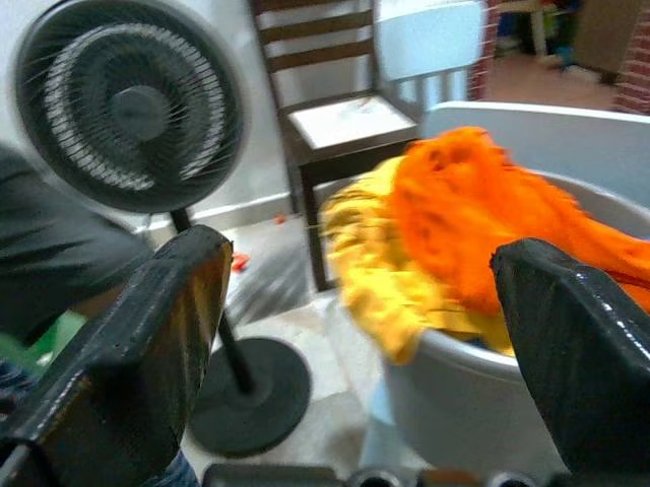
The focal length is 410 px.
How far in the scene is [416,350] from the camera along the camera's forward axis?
352 millimetres

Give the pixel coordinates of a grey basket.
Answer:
(477,396)

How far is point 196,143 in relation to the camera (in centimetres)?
53.8

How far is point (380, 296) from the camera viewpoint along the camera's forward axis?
1.236ft

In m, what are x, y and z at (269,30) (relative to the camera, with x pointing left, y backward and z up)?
(0.156, -1.172, 0.598)

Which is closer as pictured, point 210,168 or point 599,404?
point 599,404

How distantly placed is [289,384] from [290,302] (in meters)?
0.294

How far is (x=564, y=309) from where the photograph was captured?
74 mm

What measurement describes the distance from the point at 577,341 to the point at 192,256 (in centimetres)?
7.2

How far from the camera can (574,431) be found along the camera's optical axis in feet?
0.241

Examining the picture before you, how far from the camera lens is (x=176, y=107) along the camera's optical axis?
514 millimetres

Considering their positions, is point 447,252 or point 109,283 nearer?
point 447,252

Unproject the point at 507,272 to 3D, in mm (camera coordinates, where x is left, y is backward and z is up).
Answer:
(-44, -98, -8)

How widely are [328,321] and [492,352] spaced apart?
2.807 ft

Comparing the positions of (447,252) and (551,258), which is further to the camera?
(447,252)

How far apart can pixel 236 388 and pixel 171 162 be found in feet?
2.062

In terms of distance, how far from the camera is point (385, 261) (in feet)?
1.379

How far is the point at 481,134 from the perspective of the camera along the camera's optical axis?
0.435 meters
